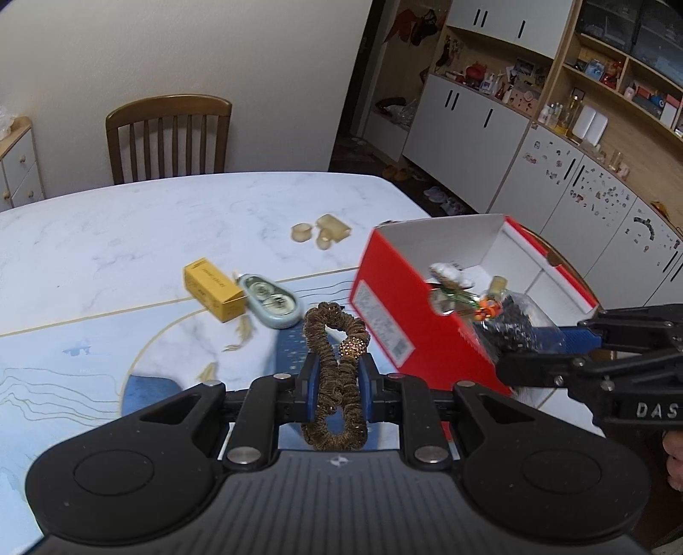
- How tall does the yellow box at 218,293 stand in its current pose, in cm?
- 3.3 cm.
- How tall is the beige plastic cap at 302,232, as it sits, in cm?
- 1.5 cm.
